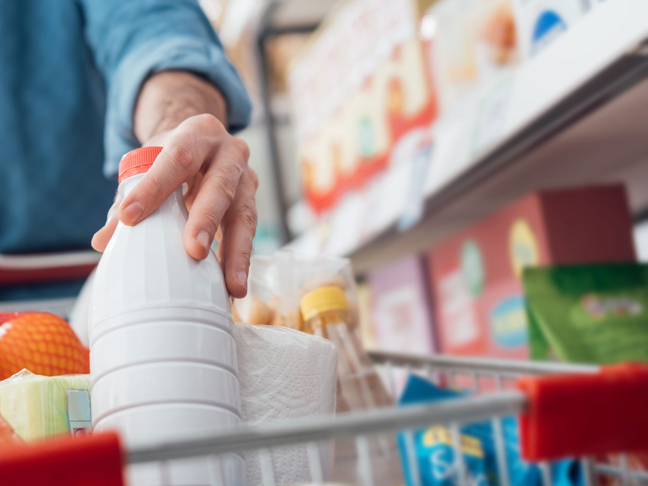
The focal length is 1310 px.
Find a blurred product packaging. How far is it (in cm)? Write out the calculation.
Location: (511, 250)
Endpoints: (437, 326), (623, 187)
Span in the image = sqrt((623 - 437)^2 + (326 - 187)^2) = 232 px
True span: about 24.5 cm
Distance from the camera = focal length * true span / span in the image = 1310 * 24.5 / 232 = 138.3 cm
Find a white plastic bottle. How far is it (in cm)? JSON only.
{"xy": [161, 347], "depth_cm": 80.9}
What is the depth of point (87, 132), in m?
1.47
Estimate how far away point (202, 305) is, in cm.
82.8
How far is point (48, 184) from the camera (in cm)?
142.7
